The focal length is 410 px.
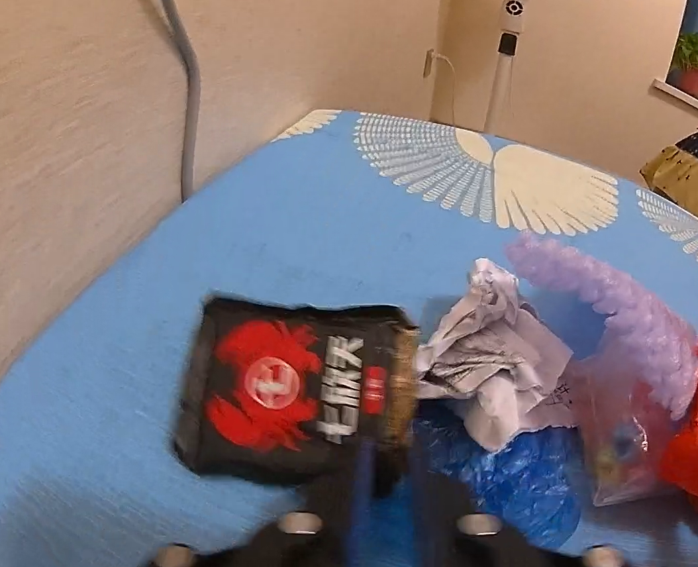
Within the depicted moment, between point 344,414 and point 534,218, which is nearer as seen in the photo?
point 344,414

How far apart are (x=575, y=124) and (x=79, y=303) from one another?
4.943 ft

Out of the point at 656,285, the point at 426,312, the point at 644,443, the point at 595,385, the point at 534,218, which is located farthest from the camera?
the point at 534,218

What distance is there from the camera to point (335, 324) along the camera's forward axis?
0.472 feet

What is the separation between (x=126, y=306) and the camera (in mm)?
183

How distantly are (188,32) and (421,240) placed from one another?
0.21 m

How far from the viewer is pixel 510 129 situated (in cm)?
130.9

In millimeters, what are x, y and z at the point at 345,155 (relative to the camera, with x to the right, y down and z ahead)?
(-5, -111, 342)

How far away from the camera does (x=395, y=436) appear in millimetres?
119

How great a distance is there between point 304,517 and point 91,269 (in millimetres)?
197

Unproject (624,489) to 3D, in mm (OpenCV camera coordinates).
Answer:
(98, 71, 107)

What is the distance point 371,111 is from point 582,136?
0.98 m

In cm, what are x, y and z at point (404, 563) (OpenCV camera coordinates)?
(1.6, 8.7, 10.5)

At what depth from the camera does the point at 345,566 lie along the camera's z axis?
0.212ft

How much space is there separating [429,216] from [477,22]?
125.4cm

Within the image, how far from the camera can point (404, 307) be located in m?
0.20

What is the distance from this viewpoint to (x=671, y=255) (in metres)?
0.27

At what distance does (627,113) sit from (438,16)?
738 millimetres

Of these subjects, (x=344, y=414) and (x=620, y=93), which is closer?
(x=344, y=414)

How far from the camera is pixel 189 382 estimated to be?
5.44 inches

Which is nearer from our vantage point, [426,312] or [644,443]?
[644,443]

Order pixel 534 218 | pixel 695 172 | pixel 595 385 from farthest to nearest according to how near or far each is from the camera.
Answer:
pixel 695 172, pixel 534 218, pixel 595 385

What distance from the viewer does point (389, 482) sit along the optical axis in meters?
0.12
